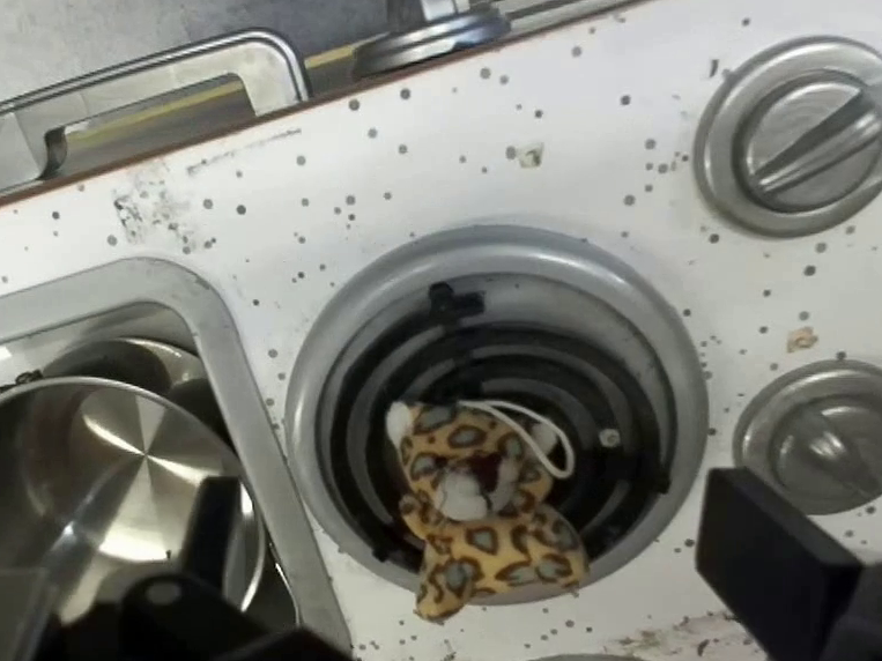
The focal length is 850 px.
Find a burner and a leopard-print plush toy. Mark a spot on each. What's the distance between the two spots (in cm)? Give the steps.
Burner: at (495, 312), depth ~ 25.2 cm
Leopard-print plush toy: at (501, 541), depth ~ 24.4 cm
Offset across the image ~ 6.7 cm
Depth offset = 25.2 - 24.4 = 0.8 cm
Distance = sqrt(offset across the image**2 + depth offset**2) = sqrt(6.7**2 + 0.8**2) = 6.7 cm
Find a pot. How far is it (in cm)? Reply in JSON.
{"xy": [79, 457], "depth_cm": 37.0}
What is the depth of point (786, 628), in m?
0.12
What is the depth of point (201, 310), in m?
0.27
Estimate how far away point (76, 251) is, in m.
0.27
